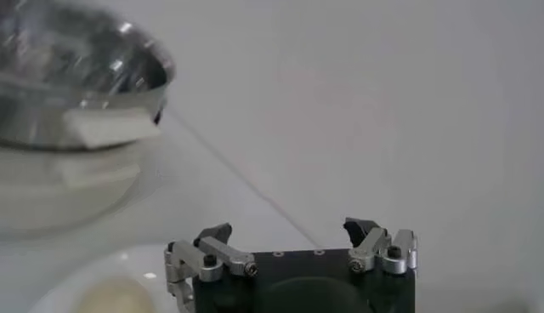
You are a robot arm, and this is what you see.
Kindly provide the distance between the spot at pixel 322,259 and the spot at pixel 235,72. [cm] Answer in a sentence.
The actual distance between the spot at pixel 322,259 and the spot at pixel 235,72 is close to 52.6cm.
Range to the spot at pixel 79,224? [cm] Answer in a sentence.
Seen from the camera, the spot at pixel 79,224 lies at a depth of 39.9cm.
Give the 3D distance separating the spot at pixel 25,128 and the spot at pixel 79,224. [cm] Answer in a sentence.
Measured in 3D, the distance from the spot at pixel 25,128 to the spot at pixel 79,224 is 17.9cm.
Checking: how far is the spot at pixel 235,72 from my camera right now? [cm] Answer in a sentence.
The depth of the spot at pixel 235,72 is 60.6cm.
